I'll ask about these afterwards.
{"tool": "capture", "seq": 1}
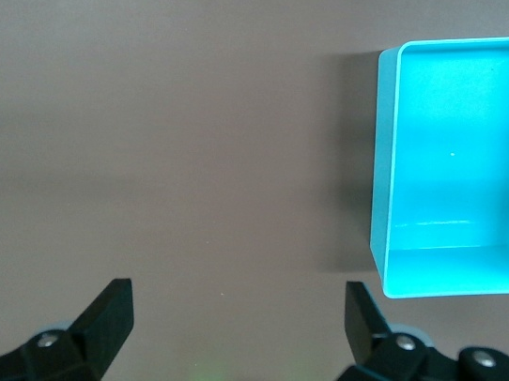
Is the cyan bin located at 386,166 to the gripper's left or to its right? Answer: Right
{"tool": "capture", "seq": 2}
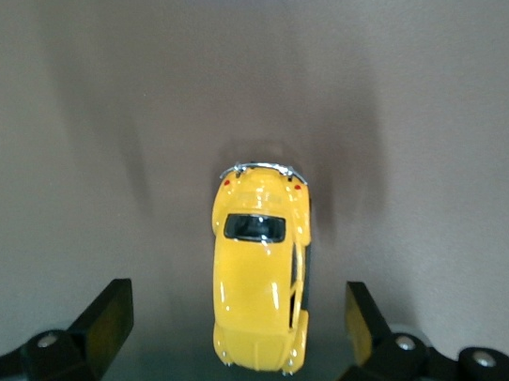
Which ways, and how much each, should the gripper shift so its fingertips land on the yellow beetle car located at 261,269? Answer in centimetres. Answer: Right by 0.9 centimetres / up by 1.4 centimetres / back by 1.1 centimetres
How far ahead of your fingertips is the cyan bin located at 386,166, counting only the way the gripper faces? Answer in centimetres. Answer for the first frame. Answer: 29.8 centimetres
